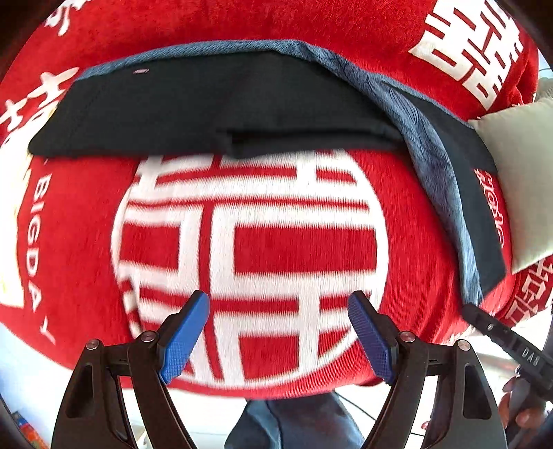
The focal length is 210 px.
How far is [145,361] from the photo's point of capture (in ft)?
0.196

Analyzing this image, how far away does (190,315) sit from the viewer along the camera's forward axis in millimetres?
91

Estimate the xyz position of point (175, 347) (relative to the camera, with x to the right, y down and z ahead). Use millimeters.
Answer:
(-43, 48, 73)

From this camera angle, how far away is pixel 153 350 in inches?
2.65

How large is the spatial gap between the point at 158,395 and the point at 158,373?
12mm

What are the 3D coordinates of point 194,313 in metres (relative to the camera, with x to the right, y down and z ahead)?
(-0.041, 0.040, 0.095)

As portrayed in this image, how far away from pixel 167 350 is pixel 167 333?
0.035 ft

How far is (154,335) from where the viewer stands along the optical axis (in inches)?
2.90

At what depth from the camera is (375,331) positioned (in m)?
0.079

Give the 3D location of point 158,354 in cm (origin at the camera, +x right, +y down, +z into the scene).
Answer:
(-4.7, 4.8, 6.5)

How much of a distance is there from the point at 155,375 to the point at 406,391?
3.46 inches

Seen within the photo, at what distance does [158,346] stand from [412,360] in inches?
3.96

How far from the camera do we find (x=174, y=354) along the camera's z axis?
71 mm

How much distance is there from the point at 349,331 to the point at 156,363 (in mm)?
141

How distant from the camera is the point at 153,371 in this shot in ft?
0.183

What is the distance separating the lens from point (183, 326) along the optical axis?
0.272ft

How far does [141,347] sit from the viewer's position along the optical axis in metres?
0.066

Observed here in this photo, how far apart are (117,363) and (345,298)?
15.4cm
